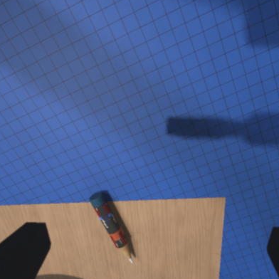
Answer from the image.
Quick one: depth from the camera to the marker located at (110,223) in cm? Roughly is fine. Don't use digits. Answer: twenty-seven centimetres
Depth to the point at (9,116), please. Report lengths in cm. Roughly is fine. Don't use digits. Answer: twenty-five centimetres
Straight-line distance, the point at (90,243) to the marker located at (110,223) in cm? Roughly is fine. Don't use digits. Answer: six centimetres
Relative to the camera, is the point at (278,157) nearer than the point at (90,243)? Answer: yes
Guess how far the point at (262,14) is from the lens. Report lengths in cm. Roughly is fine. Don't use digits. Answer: twenty centimetres
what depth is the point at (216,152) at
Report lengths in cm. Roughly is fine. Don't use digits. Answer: twenty-five centimetres
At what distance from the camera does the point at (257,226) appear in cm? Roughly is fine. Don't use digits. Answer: twenty-seven centimetres
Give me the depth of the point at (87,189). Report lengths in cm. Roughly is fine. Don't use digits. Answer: twenty-seven centimetres
